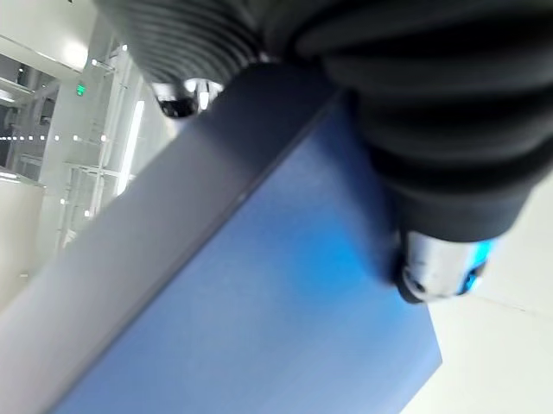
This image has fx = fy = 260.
What's the depth to the spot at (x=304, y=281)?
A: 105 mm
B: 51 mm
C: 73 mm
=> C
Which one is less deep in the scene, the spot at (x=367, y=304) or the spot at (x=43, y=319)?
A: the spot at (x=43, y=319)
B: the spot at (x=367, y=304)
=> A
What's the depth to the spot at (x=118, y=22)?
A: 41 mm
B: 29 mm
C: 58 mm
=> C
What's the depth to the spot at (x=149, y=248)?
A: 15 mm
B: 63 mm
C: 133 mm
D: 30 mm
=> B
Estimate the camera's range to the spot at (x=346, y=187).
A: 100 mm
B: 67 mm
=> B
